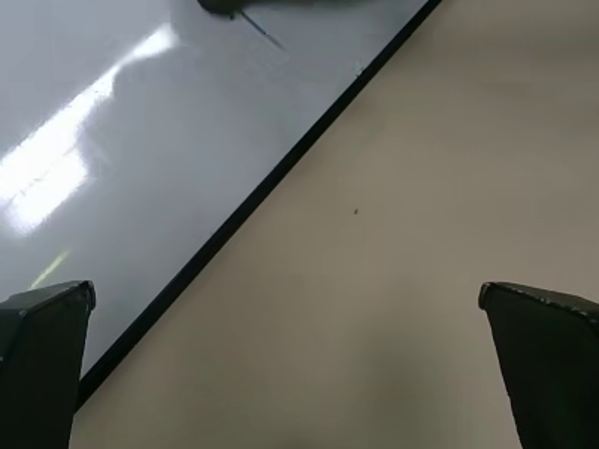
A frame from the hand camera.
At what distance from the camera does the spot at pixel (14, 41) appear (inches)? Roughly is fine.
Roughly 6 in.

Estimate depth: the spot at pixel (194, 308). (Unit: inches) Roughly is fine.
Roughly 6 in.

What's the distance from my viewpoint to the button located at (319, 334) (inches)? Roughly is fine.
Not in view.

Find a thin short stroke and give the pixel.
(266, 29)

